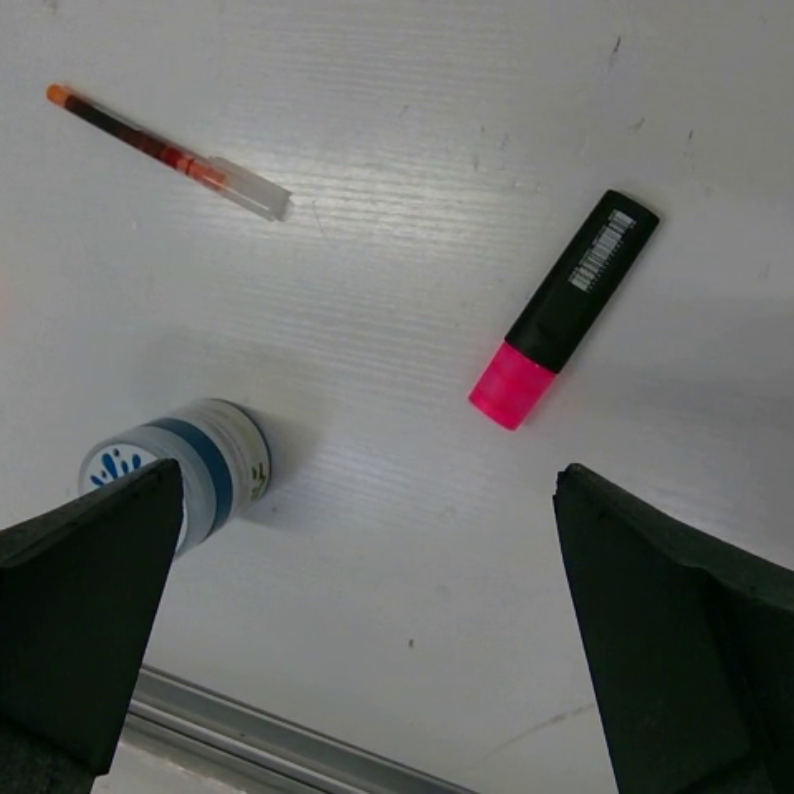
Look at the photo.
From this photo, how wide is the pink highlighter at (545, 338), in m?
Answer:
My estimate is 0.026 m.
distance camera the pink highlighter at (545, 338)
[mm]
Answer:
The pink highlighter at (545, 338) sits about 268 mm away.
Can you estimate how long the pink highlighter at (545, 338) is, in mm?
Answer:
Approximately 105 mm.
